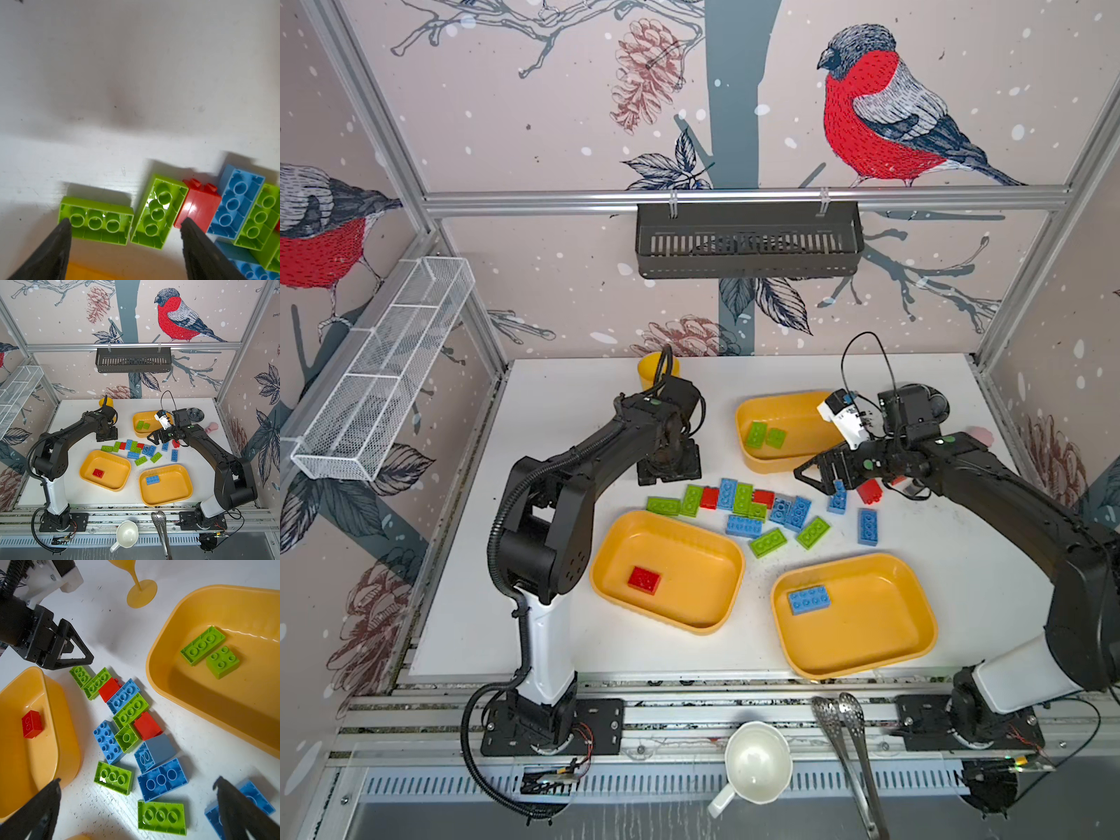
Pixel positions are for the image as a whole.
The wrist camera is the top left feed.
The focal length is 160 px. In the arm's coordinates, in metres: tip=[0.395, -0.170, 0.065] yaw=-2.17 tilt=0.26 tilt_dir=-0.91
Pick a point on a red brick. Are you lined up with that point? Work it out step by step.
Red brick: at (199, 209)
Spot straight below the gripper: (119, 180)
Error right in the image ≈ 0.070 m
Error up in the image ≈ -0.023 m
Image right, in the arm's axes = (cos(yaw), sin(yaw)) = (cos(-2.17), sin(-2.17)) = (-0.564, -0.826)
Image up, in the arm's axes = (-sin(yaw), cos(yaw)) = (0.826, -0.564)
Move = error right * image right + error up * image up = 0.070 * (-0.564, -0.826) + (-0.023) * (0.826, -0.564) = (-0.058, -0.045) m
New position = tip + move = (0.395, -0.170) + (-0.058, -0.045) = (0.337, -0.215) m
Length of the move = sqrt((-0.058)^2 + (-0.045)^2) = 0.073 m
Lined up (within 0.02 m)? 0.073 >= 0.02, so no
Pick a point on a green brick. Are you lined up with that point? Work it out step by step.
Green brick: at (96, 221)
Spot straight below the gripper: (119, 180)
Error right in the image ≈ -0.022 m
Error up in the image ≈ -0.035 m
Image right, in the arm's axes = (cos(yaw), sin(yaw)) = (cos(-2.17), sin(-2.17)) = (-0.564, -0.826)
Image up, in the arm's axes = (-sin(yaw), cos(yaw)) = (0.826, -0.564)
Move = error right * image right + error up * image up = -0.022 * (-0.564, -0.826) + (-0.035) * (0.826, -0.564) = (-0.017, 0.038) m
New position = tip + move = (0.395, -0.170) + (-0.017, 0.038) = (0.378, -0.132) m
Length of the move = sqrt((-0.017)^2 + 0.038^2) = 0.042 m
Lined up (within 0.02 m)? 0.042 >= 0.02, so no
